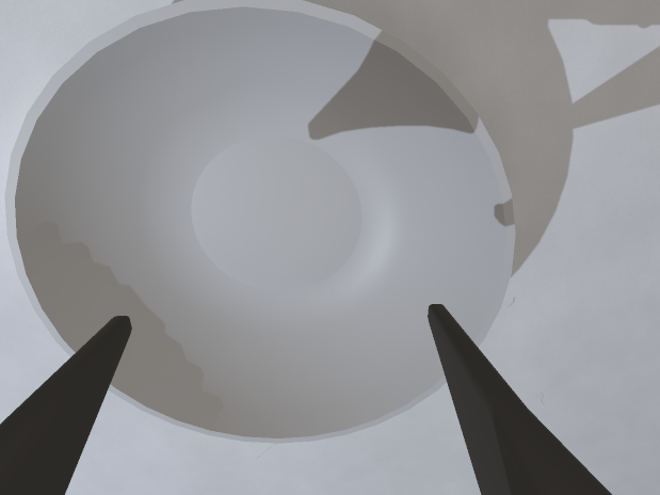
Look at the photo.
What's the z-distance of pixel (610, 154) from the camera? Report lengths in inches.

7.6 in

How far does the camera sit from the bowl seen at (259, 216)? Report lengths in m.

0.202 m

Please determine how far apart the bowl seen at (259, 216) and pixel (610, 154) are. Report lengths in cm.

14.5 cm

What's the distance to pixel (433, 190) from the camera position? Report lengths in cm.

17.9 cm

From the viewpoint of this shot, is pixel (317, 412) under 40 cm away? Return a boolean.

True

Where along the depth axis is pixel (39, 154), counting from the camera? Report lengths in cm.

15.0 cm

